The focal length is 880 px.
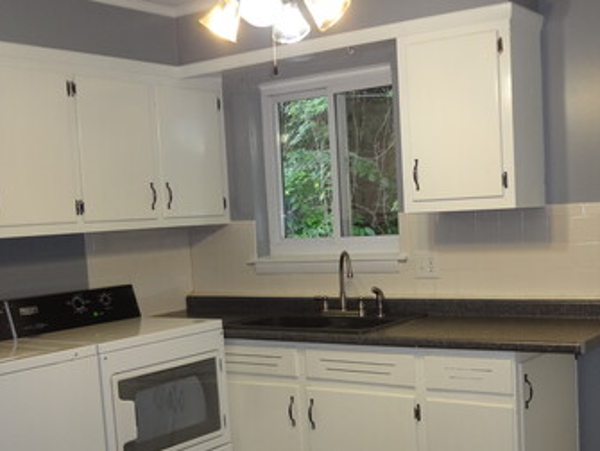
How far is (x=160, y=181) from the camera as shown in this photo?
433 centimetres

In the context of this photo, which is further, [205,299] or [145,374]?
[205,299]

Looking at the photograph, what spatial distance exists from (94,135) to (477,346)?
196 cm

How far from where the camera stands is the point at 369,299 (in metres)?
4.21

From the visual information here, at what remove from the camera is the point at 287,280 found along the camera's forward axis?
14.9 feet

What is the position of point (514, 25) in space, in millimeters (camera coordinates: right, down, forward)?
(843, -778, 3490)

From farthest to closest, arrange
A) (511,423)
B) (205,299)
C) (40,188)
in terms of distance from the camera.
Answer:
(205,299) > (40,188) > (511,423)

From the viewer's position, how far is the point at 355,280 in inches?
169

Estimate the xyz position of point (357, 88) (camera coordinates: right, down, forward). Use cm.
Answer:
(29, -67, 442)

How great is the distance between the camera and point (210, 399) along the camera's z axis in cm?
391

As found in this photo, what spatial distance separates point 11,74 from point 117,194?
0.69 metres

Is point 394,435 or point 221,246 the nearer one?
point 394,435

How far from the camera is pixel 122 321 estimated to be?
14.1 ft

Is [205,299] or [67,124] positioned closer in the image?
[67,124]

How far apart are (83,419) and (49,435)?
0.50ft

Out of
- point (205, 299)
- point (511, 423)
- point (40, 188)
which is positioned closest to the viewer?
point (511, 423)

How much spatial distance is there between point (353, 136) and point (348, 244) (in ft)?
1.76

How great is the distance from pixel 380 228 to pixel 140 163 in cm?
118

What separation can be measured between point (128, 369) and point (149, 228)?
968 millimetres

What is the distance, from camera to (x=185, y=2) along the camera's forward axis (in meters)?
4.44

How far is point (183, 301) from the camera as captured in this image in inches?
192

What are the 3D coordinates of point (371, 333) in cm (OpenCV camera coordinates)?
(28, 43, 348)

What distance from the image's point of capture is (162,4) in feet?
14.6
